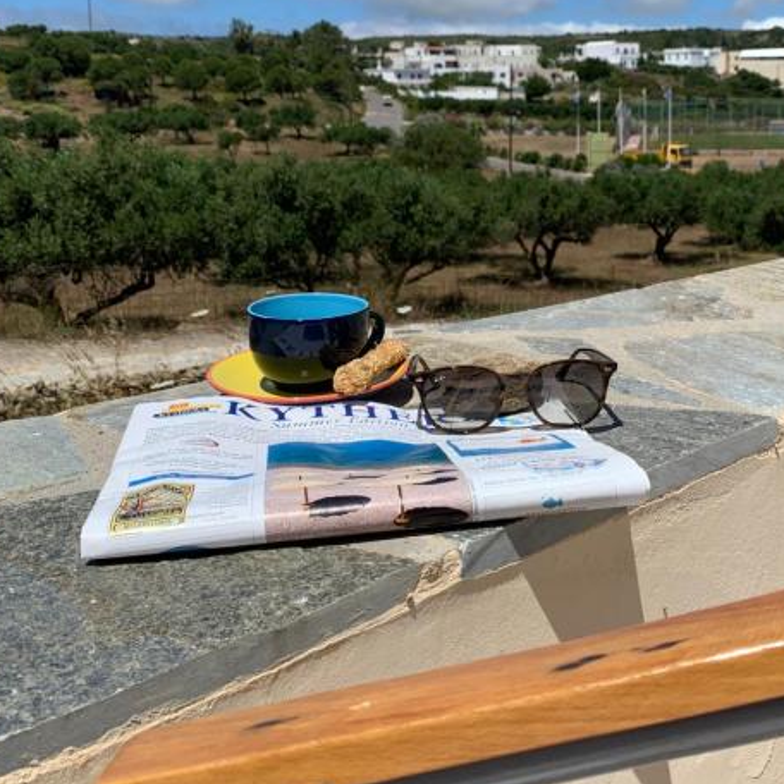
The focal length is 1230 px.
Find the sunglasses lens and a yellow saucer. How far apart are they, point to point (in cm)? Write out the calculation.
Sunglasses lens: at (463, 398), depth ≈ 87.0 cm
Yellow saucer: at (255, 389), depth ≈ 90.0 cm
Gap in the image plane ≈ 15.3 cm
Depth gap = 90.0 - 87.0 = 3.0 cm
Straight-line distance = sqrt(gap in the image plane^2 + depth gap^2) = sqrt(15.3^2 + 3.0^2) = 15.6 cm
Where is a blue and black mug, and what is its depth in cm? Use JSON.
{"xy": [310, 336], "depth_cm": 89.3}
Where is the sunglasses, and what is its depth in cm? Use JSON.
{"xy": [513, 392], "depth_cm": 89.5}
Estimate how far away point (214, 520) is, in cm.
69.9
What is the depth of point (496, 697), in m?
0.438
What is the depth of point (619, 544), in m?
0.800
